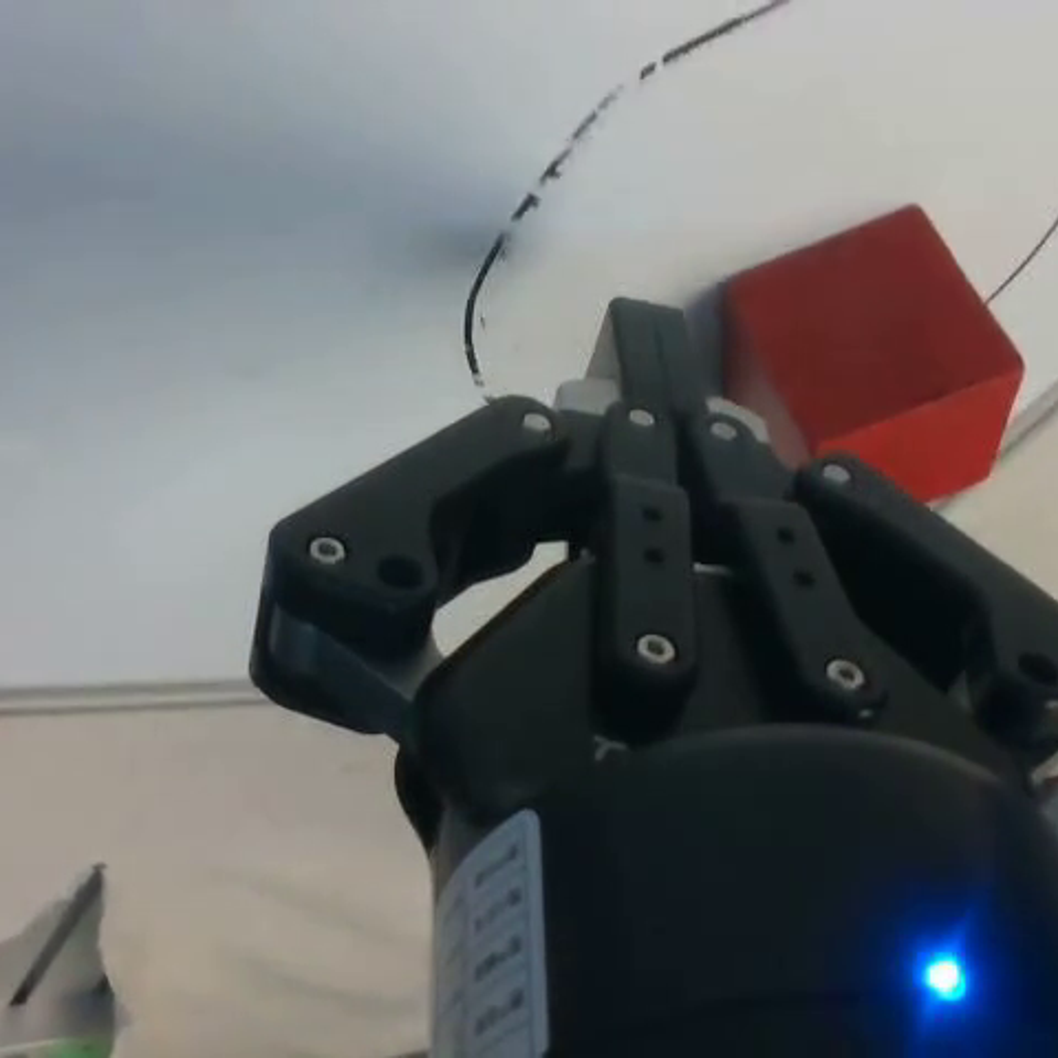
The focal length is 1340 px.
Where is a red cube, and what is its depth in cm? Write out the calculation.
Location: (869, 355)
Opposite edges: (793, 252), (956, 493)
Size in pixels = √((956 − 793)² + (493 − 252)²) = 291 px
Actual size ≈ 6.9 cm
Distance from the camera = focal length × actual size / size in pixels = 1340 × 6.9 / 291 = 31.8 cm
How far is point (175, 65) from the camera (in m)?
0.22
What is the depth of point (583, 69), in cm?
24.7
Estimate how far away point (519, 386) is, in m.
0.32
